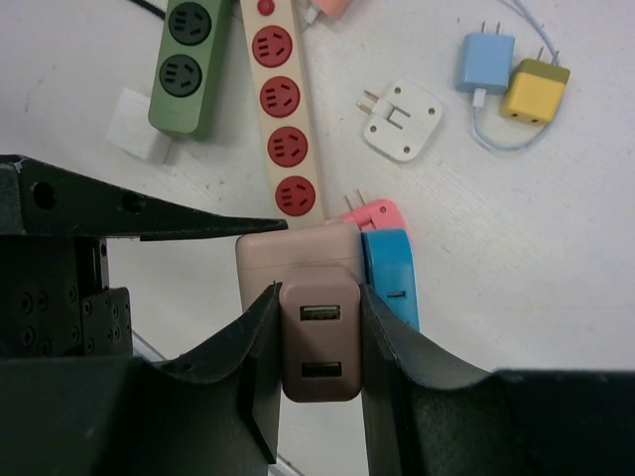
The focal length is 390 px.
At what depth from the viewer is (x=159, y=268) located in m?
0.407

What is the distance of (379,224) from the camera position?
35.8 centimetres

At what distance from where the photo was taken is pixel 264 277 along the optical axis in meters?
0.167

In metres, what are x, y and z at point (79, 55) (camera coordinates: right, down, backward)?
(-0.255, -0.196, -0.400)

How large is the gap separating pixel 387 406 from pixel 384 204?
0.296m

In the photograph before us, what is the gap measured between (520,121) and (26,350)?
379 mm

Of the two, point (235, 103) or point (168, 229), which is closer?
point (168, 229)

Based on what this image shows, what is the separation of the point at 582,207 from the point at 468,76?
0.157m

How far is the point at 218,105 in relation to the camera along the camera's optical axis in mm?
385

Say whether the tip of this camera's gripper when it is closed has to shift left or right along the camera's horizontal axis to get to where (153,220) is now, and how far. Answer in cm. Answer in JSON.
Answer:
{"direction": "left", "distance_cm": 6.2}

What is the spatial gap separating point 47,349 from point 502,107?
1.199ft

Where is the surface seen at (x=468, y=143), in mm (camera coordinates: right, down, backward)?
(132, -93, -358)

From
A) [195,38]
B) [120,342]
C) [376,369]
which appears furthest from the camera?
[195,38]

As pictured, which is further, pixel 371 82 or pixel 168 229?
pixel 371 82

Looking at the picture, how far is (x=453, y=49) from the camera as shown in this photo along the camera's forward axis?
0.353 metres

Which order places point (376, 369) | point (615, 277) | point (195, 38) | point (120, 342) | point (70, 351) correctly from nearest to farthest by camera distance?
point (376, 369) < point (70, 351) < point (120, 342) < point (195, 38) < point (615, 277)

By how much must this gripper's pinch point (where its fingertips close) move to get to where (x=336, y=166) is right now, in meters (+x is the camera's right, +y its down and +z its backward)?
(0.012, -0.093, -0.226)

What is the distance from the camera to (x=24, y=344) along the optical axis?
4.47 inches

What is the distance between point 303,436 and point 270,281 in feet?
0.978

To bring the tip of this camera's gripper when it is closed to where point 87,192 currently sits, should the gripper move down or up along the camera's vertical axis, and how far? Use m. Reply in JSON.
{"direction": "up", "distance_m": 0.034}

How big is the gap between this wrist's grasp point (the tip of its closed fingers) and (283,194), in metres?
0.216

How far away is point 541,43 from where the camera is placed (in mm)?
343

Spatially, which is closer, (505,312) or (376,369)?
(376,369)

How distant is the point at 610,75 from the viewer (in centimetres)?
33.8

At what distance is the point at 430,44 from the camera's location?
1.166 ft

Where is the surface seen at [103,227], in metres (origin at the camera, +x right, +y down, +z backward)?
(-0.072, -0.005, -0.125)

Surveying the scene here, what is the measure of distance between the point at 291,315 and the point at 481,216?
0.290 m
